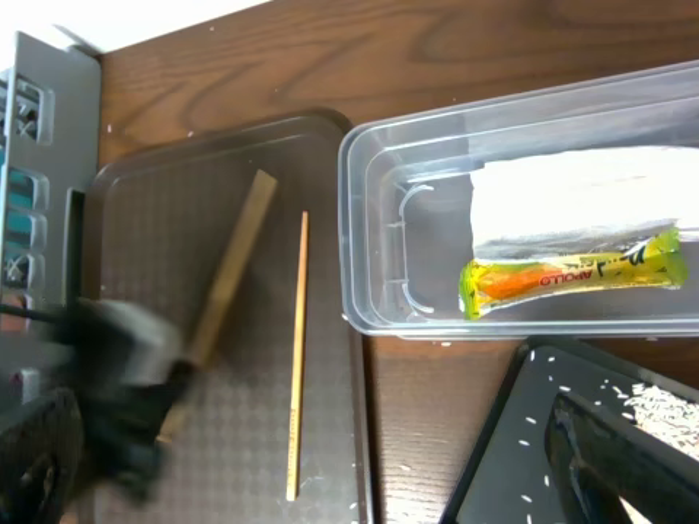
Question: Of the surface at column 128, row 323 and the surface at column 283, row 76, which is a longer way from the camera?
Answer: The surface at column 283, row 76.

Question: Estimate how far from the lens the surface at column 421, row 88 is.
Answer: ~40.1 centimeters.

Question: Camera-to-surface at column 565, row 219 range?
Answer: ~32.9 centimeters.

Question: need distance the surface at column 558, row 245 to the surface at column 565, row 219
Answer: ~1.8 centimeters.

Question: Estimate, in the real 3D scene, the distance from the surface at column 251, row 114 to the surface at column 128, row 323.
Answer: ~25.6 centimeters.

Question: dist the surface at column 283, row 76 to the surface at column 407, row 252?
Answer: ~21.1 centimeters.

Question: Depth of the surface at column 407, row 252 from the viewer?
Answer: ~37.9 centimeters.

